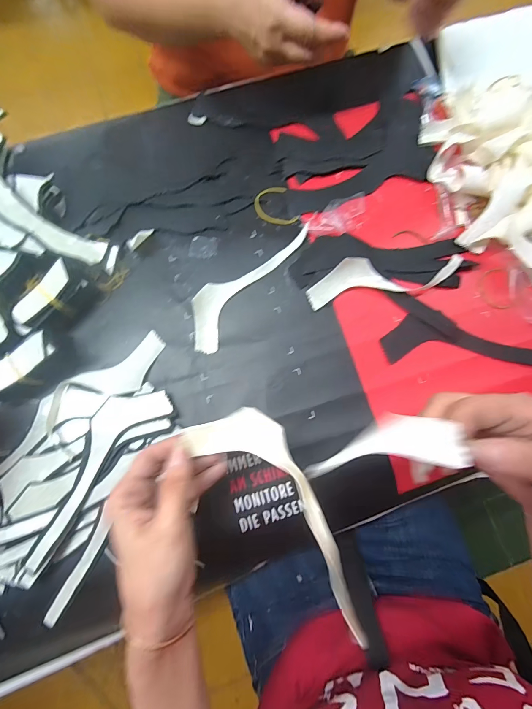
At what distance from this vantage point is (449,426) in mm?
181

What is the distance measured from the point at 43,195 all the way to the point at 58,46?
5.858ft

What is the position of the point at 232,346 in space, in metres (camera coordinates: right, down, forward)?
(-0.036, -0.009, 0.346)

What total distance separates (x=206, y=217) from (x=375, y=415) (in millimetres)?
290

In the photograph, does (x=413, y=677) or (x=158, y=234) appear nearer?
(x=413, y=677)

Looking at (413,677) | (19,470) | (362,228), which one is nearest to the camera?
(413,677)

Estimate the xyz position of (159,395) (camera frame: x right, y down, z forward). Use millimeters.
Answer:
(-106, 41, 324)

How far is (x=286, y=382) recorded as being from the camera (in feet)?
1.109

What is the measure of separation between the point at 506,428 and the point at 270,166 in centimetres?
36.0

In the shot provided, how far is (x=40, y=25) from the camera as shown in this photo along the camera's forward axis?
138.0 cm

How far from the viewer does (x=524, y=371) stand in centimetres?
33.4

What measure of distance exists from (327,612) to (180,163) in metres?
0.544

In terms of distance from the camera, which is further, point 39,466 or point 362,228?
point 362,228

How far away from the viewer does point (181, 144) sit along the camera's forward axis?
387 mm

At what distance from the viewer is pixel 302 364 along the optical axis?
342 mm

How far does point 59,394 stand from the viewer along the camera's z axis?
12.86 inches

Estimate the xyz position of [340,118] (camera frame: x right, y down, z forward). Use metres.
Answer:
(0.092, -0.294, 0.396)

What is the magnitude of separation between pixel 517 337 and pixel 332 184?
10.52 inches

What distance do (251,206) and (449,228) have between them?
9.02 inches

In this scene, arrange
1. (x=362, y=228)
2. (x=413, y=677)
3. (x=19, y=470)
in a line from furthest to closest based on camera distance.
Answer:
(x=362, y=228) > (x=19, y=470) > (x=413, y=677)

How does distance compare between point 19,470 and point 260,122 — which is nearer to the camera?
point 19,470

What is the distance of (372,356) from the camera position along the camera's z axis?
0.343 meters

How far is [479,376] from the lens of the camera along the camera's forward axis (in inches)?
13.15
